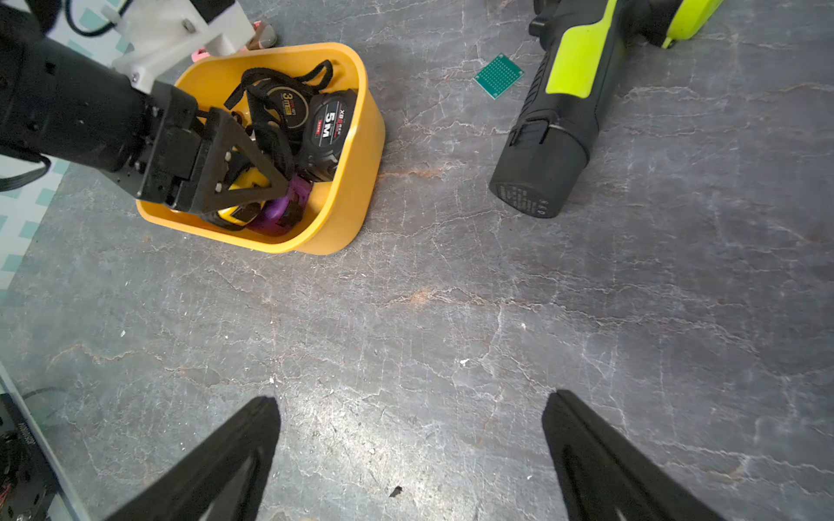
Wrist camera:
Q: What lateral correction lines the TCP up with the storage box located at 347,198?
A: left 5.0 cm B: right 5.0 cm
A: A: left 5.0 cm
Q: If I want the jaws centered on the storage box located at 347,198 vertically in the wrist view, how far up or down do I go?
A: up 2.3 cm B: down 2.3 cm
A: A: up 2.3 cm
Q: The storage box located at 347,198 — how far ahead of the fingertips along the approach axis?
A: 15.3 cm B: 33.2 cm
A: A: 15.3 cm
